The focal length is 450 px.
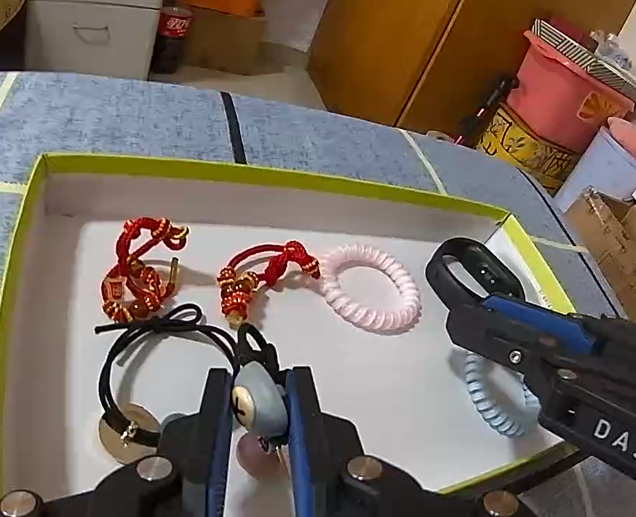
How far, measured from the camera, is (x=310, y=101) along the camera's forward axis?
1.536m

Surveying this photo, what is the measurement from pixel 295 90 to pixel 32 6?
0.952m

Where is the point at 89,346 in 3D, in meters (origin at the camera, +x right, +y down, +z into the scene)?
(-0.082, 0.032, 0.145)

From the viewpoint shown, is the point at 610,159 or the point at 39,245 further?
the point at 610,159

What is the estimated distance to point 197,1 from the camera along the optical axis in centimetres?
123.2

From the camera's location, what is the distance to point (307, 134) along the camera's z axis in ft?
0.986

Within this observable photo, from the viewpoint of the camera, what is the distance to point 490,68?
994mm

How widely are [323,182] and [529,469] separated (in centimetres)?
17.6

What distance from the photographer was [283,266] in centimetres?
19.4

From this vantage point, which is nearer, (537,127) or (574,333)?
(574,333)

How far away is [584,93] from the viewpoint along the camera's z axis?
85.9 cm

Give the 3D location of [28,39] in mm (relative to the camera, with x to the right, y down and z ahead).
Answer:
(-777, -621, 941)

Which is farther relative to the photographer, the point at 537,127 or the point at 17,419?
the point at 537,127

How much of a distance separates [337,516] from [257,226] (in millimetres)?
168

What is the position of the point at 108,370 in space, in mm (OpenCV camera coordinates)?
(-68, 37, 131)

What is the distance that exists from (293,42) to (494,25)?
96.5 centimetres

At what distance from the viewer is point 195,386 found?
15.2 cm

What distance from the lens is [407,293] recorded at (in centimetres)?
22.1

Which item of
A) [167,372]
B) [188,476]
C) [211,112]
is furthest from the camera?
[211,112]

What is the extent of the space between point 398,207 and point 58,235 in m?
0.175

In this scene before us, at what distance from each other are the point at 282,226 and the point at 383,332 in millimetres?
73

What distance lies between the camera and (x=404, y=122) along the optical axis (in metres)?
1.094

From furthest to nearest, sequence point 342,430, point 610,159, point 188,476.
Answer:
1. point 610,159
2. point 342,430
3. point 188,476
